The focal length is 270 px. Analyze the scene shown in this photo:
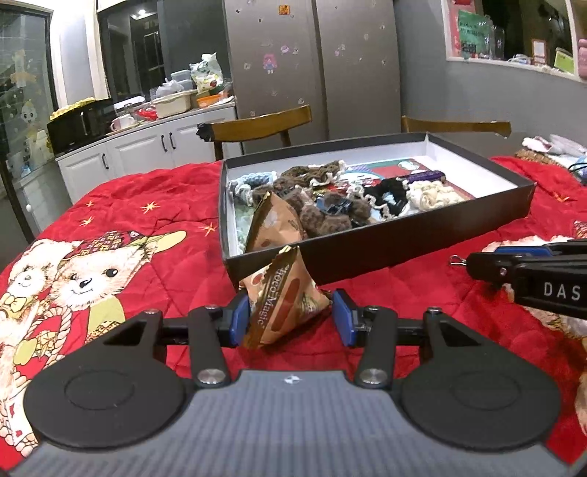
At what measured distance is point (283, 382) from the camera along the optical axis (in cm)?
5.9

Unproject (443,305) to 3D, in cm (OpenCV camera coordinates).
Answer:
(10.2, 5.1, 16.4)

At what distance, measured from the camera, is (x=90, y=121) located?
4.422ft

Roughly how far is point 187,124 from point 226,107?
27.0cm

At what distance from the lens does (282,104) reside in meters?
1.298

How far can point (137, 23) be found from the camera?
1452 millimetres

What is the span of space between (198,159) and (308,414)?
1818mm

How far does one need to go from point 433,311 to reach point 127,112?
215.5cm

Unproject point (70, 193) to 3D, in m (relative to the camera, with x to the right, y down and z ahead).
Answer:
(-1.670, -0.280, 1.537)

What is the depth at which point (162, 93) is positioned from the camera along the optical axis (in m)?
1.487

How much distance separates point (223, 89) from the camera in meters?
1.629

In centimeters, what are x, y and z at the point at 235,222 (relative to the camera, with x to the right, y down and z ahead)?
(-5.7, -0.9, 26.8)

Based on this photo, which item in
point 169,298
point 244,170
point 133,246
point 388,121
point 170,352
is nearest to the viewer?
point 170,352

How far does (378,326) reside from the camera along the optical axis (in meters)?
0.087

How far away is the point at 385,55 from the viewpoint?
1254 millimetres

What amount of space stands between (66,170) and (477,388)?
7.352 feet

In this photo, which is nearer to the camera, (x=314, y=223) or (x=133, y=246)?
(x=314, y=223)

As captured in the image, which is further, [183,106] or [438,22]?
[183,106]

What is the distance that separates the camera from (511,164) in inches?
13.36

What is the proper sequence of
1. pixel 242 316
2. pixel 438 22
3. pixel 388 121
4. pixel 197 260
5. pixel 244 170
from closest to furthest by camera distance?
pixel 242 316 → pixel 197 260 → pixel 244 170 → pixel 438 22 → pixel 388 121

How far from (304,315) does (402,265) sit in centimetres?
10.2

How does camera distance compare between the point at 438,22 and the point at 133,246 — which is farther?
the point at 438,22

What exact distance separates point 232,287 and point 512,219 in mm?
284
